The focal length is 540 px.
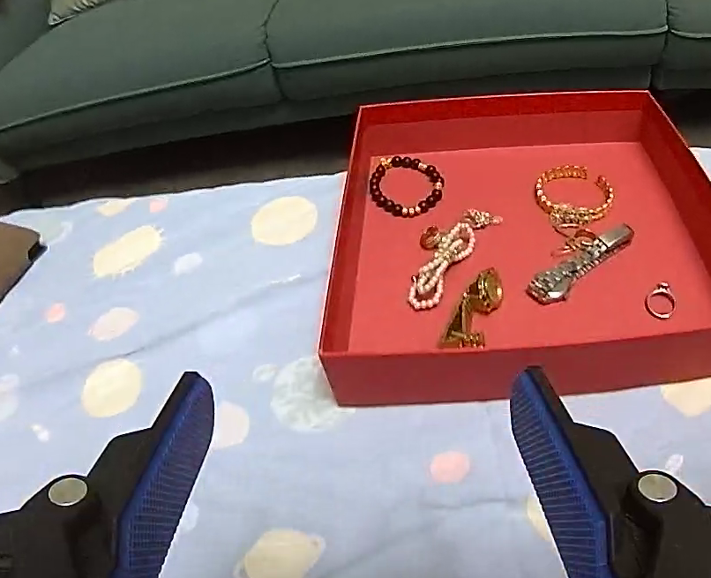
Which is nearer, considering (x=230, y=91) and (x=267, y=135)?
(x=230, y=91)

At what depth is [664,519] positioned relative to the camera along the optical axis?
0.219 feet

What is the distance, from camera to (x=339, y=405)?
293 millimetres

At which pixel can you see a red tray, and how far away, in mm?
[538,327], 305 mm

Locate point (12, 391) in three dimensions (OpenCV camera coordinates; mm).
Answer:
(-245, 78, 333)

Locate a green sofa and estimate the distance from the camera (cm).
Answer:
(448, 4), 79.8 cm

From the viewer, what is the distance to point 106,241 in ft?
1.428

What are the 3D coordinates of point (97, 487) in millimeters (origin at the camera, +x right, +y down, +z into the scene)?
(-43, 34, 81)

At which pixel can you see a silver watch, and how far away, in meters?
(577, 264), 0.328 meters

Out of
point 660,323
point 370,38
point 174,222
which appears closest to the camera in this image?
point 660,323

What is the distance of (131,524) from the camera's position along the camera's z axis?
0.075m

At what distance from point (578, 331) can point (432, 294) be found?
9.2cm

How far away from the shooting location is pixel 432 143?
431 mm

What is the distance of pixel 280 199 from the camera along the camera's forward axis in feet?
1.406

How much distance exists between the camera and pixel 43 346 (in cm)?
36.0

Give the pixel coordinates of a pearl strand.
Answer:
(440, 260)

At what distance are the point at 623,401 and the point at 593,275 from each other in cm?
9.3

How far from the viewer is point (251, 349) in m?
0.331

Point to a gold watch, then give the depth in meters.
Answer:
[469, 305], 0.317 meters

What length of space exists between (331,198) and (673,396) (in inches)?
11.11

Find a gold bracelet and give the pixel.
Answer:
(573, 193)

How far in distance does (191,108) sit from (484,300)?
790mm

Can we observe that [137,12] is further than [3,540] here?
Yes
